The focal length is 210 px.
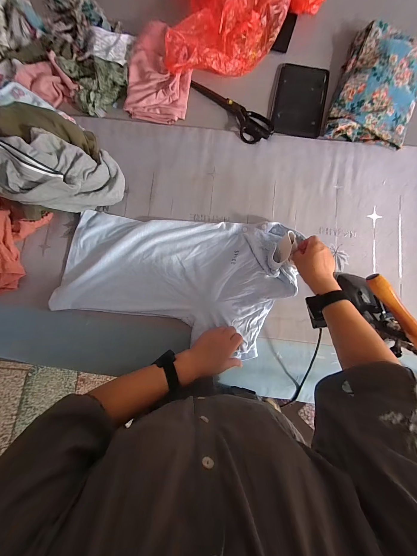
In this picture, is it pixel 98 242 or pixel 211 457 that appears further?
pixel 98 242

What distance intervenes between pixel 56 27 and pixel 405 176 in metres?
1.111

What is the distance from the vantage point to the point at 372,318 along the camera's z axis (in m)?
0.503

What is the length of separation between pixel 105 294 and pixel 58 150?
0.354 metres

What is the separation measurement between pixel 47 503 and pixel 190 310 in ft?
1.223

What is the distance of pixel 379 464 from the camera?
22.5cm

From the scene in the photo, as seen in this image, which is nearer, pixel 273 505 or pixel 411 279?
pixel 273 505

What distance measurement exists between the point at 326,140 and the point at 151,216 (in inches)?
20.95

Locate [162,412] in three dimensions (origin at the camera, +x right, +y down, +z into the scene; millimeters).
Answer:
(-63, 186, 291)

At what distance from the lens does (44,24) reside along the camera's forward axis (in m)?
0.636

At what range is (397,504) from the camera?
19.6 cm

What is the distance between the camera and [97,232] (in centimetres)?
57.7

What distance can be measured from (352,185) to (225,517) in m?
0.707

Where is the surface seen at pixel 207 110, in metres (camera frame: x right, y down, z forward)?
(-0.004, -0.487, 0.614)

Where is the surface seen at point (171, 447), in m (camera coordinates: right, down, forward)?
(-0.040, 0.183, 0.227)

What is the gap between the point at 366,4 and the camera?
64.3cm

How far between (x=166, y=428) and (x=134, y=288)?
0.368 meters

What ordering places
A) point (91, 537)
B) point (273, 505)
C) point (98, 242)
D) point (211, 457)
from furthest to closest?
point (98, 242) > point (211, 457) > point (273, 505) > point (91, 537)

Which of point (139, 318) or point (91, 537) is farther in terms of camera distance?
point (139, 318)

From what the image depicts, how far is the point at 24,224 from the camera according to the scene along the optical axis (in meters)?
0.548

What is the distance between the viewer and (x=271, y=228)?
53.7 cm

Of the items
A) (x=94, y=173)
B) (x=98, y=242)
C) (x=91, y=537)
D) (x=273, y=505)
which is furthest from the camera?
(x=98, y=242)

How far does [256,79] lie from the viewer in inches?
24.36
